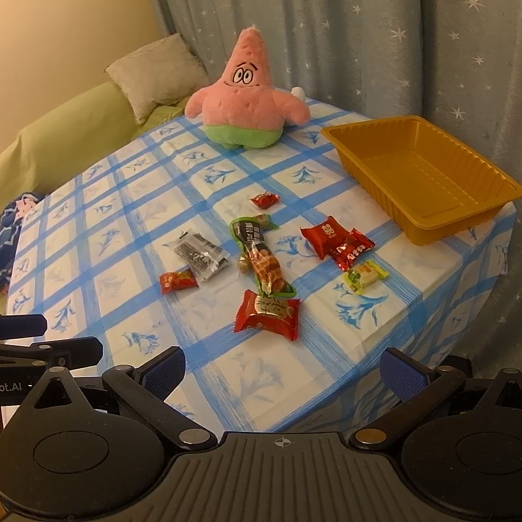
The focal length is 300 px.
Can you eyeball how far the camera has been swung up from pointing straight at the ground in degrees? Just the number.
42
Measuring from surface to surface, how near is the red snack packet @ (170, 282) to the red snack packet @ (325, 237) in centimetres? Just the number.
14.1
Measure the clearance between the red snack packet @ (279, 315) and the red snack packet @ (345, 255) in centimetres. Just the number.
6.8
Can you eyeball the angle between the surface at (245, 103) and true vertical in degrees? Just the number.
30
